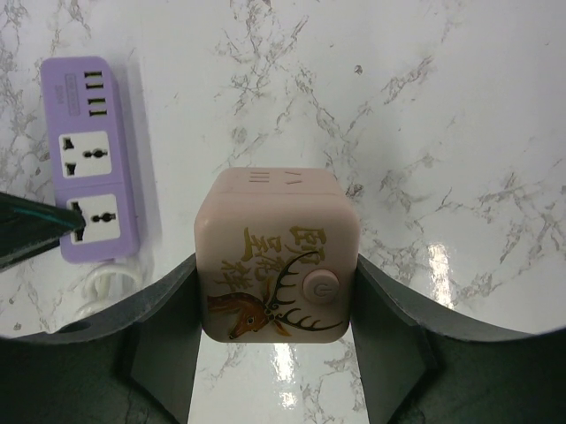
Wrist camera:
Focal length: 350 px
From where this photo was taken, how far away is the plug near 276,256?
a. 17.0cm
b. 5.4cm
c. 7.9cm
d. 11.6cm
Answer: d.
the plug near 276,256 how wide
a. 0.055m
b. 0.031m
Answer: a.
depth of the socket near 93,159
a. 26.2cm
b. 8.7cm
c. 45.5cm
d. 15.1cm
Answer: a.
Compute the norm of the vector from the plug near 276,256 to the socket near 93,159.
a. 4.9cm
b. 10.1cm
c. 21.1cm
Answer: c.
